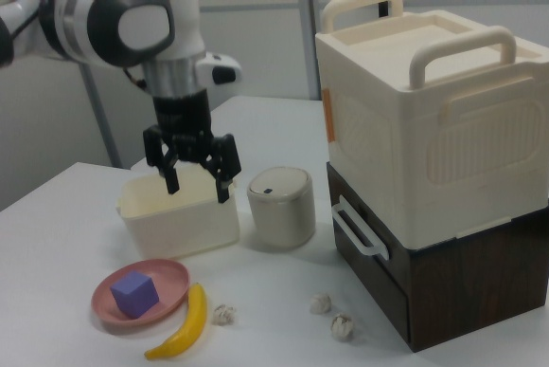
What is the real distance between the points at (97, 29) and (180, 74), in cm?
13.1
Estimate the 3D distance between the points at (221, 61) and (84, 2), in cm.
19.1
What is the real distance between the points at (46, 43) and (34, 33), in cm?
1.6
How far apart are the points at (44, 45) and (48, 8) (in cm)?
4.8
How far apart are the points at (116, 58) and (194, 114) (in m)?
0.144
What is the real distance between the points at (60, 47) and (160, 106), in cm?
14.2
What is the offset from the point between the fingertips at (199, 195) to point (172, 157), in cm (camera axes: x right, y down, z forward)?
-3.2, -5.3, -3.8
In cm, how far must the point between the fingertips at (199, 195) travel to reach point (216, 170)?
7.3
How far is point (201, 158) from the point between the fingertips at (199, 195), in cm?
8.0
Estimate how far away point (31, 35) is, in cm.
68.8
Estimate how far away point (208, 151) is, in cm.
83.2
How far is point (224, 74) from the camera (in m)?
0.774
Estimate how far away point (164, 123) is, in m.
0.789
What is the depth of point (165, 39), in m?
0.688
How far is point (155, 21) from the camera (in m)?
0.669
